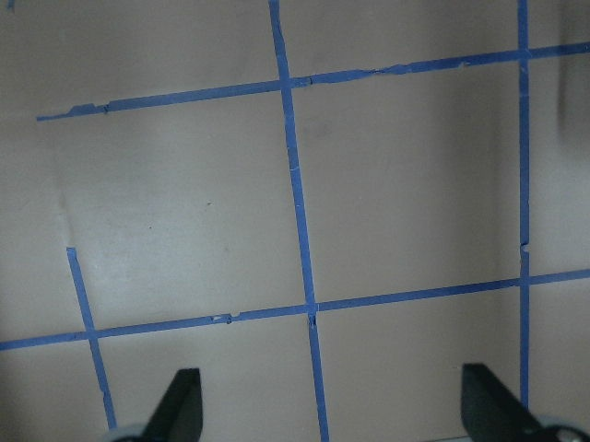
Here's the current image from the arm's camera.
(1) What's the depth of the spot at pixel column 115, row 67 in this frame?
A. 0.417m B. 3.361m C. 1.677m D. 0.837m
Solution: A
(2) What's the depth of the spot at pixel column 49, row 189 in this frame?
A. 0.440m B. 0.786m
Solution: A
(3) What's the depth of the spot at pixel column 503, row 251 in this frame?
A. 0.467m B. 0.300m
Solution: A
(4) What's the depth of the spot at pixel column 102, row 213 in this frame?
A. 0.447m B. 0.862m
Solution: A
